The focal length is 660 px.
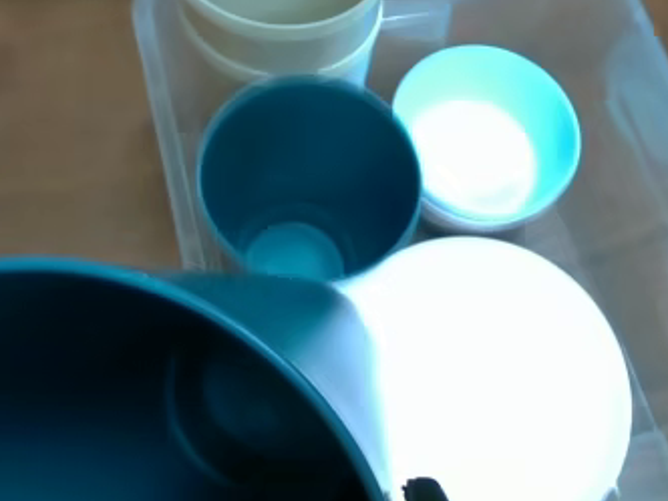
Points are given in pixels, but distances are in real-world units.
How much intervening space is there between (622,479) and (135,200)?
364 millimetres

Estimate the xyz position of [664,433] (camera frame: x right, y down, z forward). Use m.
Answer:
(0.215, 0.119, 0.400)

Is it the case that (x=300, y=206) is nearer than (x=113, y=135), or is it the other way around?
(x=300, y=206)

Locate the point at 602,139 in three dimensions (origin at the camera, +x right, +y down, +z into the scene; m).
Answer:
(0.176, -0.073, 0.415)

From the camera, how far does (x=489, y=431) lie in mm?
382

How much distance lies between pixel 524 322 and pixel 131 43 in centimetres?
34.3

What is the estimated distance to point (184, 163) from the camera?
0.316 m

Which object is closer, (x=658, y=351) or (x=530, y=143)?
(x=658, y=351)

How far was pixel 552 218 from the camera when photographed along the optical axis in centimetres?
45.6

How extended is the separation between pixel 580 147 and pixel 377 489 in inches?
14.52

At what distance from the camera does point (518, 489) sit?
1.207ft

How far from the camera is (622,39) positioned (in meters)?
0.370

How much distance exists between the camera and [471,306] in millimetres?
404

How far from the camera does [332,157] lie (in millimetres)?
334

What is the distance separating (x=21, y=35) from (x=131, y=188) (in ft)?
0.487

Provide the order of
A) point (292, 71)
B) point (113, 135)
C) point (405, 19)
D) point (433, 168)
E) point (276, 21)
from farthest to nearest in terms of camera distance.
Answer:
point (113, 135) > point (433, 168) > point (405, 19) > point (276, 21) > point (292, 71)

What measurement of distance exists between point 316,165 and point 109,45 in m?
0.237

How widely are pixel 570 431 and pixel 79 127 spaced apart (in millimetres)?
380

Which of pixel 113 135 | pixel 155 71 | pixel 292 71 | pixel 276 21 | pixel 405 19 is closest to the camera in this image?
pixel 292 71

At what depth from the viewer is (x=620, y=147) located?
1.300ft

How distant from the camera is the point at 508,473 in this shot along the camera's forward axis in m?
0.372

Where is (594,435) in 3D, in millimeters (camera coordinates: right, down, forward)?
(157, 112, 377)
